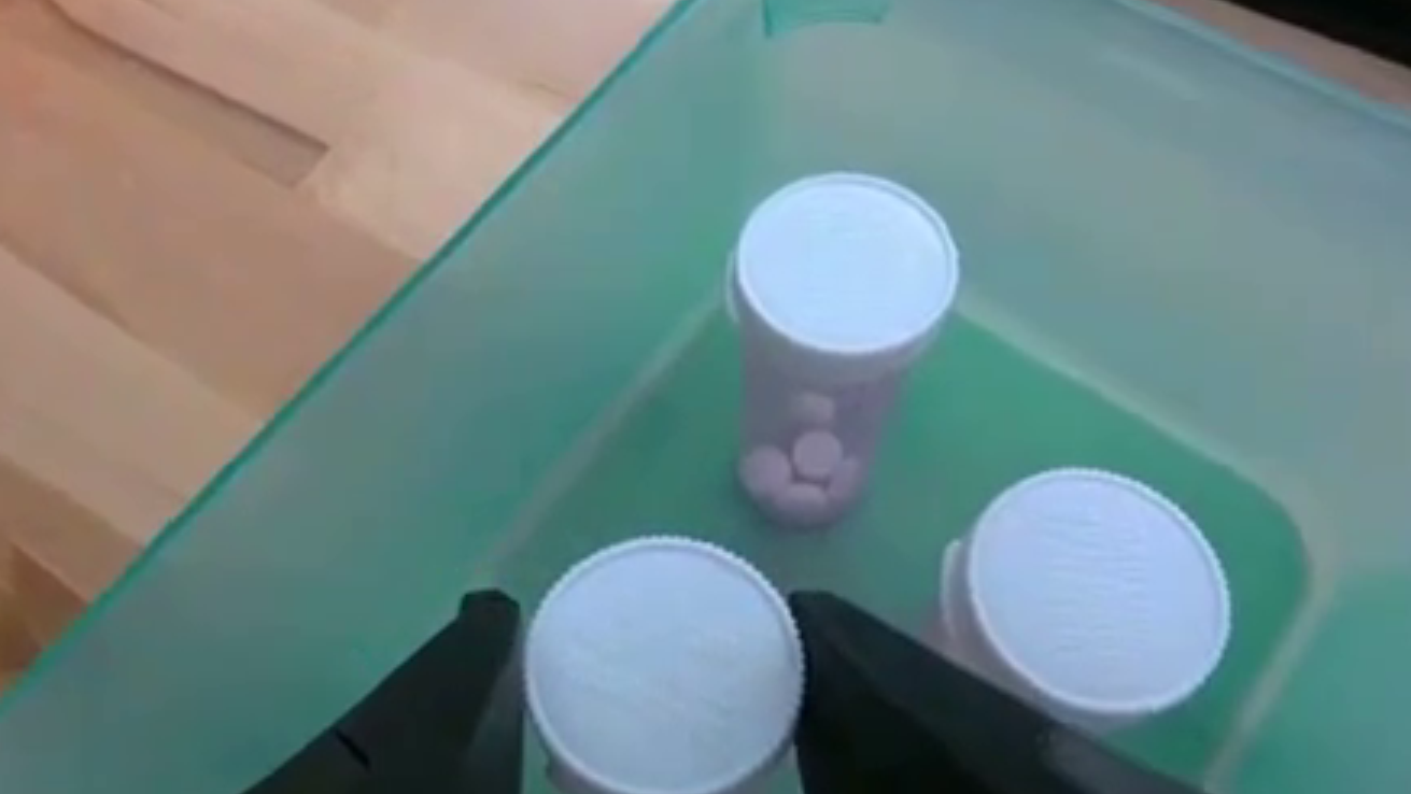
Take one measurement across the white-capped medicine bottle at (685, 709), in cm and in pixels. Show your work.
True span ≈ 2.6 cm
Endpoints: (528, 634), (784, 757)
Span in pixels = √((784 − 528)² + (757 − 634)²) = 284 px
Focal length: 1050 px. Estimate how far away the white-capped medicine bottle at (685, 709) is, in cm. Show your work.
Depth = focal length × true span ÷ span in pixels = 1050 × 2.6 ÷ 284 = 9.6 cm
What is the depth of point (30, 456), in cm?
19.6
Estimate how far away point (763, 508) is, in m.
0.175
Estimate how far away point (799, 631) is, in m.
0.099
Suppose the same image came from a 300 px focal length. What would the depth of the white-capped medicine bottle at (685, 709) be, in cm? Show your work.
Depth = focal length × true span ÷ span in pixels = 300 × 2.6 ÷ 284 = 2.7 cm
